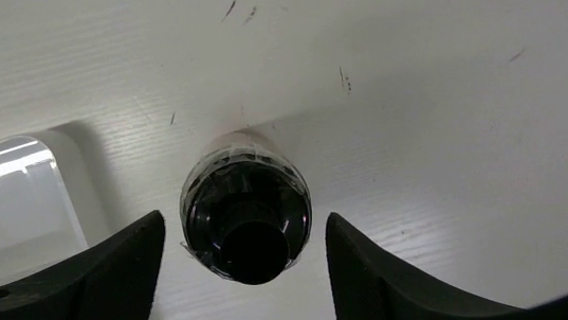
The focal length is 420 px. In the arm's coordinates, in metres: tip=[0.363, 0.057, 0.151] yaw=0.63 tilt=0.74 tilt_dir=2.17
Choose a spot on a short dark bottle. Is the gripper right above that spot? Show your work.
Short dark bottle: pixel (244, 199)
Where the gripper would land: (243, 220)
Gap right in the image ≈ -0.001 m
Gap up in the image ≈ 0.004 m
Image right, in the arm's axes = (cos(yaw), sin(yaw)) = (cos(0.63), sin(0.63)) = (0.808, 0.589)
Image up, in the arm's axes = (-sin(yaw), cos(yaw)) = (-0.589, 0.808)
Move = gap right × image right + gap up × image up = -0.001 × (0.808, 0.589) + 0.004 × (-0.589, 0.808) = (-0.003, 0.003) m
New position = tip + move = (0.363, 0.057) + (-0.003, 0.003) = (0.360, 0.060) m
Length of the move = √((-0.003)² + 0.003²) = 0.004 m
Lined up (within 0.02 m)? 0.004 < 0.02, so yes
